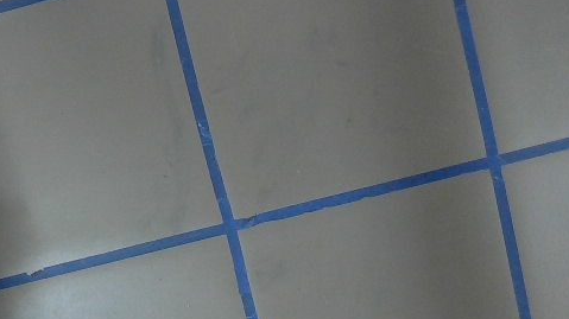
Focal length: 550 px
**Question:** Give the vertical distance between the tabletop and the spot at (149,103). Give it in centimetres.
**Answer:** Approximately 0.0 centimetres

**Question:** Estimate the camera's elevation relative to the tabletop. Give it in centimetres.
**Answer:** Approximately 49.0 centimetres

